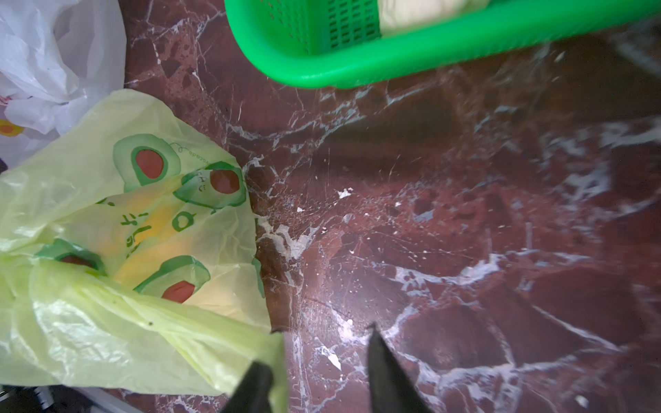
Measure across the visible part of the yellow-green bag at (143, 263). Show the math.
True size ≈ 20.6 cm
Opposite edges: (143, 94), (143, 392)
Size in pixels = 392 - 94 = 298 px
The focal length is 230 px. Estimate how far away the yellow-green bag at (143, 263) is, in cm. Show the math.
Depth = focal length × true size / size in pixels = 230 × 20.6 / 298 = 15.9 cm
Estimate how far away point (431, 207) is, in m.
0.21
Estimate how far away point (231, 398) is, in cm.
6.2
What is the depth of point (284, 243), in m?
0.25
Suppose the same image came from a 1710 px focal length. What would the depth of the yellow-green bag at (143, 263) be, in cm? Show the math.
Depth = focal length × true size / size in pixels = 1710 × 20.6 / 298 = 118.2 cm
